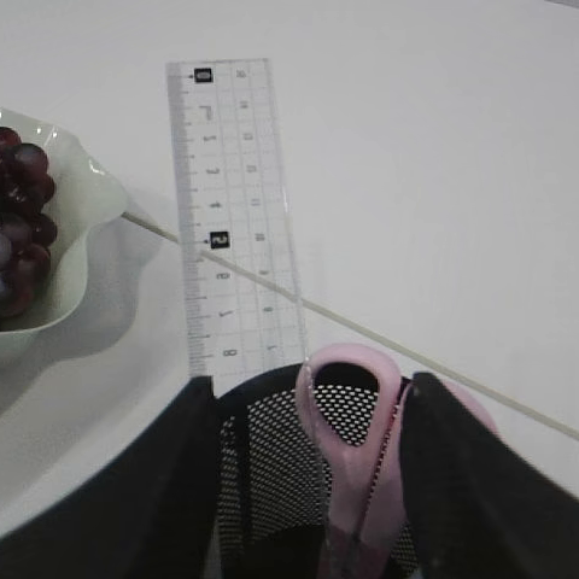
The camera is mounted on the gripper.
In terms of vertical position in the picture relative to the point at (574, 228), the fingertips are further down.
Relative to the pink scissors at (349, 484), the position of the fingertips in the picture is higher.
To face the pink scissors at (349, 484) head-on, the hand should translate 0.011 metres to the right and 0.044 metres down.
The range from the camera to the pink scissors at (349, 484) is 0.157 metres.
